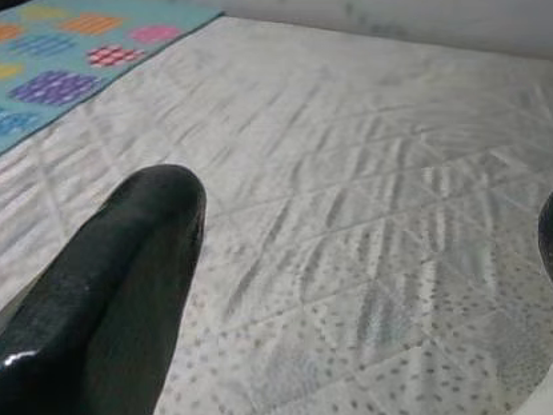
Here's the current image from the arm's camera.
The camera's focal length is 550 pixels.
(1) How far is the surface at x=41, y=282 located from the surface at x=552, y=160?
Solution: 906mm.
(2) Give me the difference in range between the surface at x=148, y=103 and the surface at x=151, y=388, the first being farther.
Solution: 894mm.
(3) Depth check: which is nearer the camera, the surface at x=357, y=108 or the surface at x=113, y=167?
Solution: The surface at x=113, y=167.
(4) From where this photo was taken, how far away is the surface at x=552, y=160?
Solution: 834mm.
(5) Is the surface at x=41, y=282 nearer the camera than the surface at x=109, y=168, or is it the reverse?
Solution: The surface at x=41, y=282.
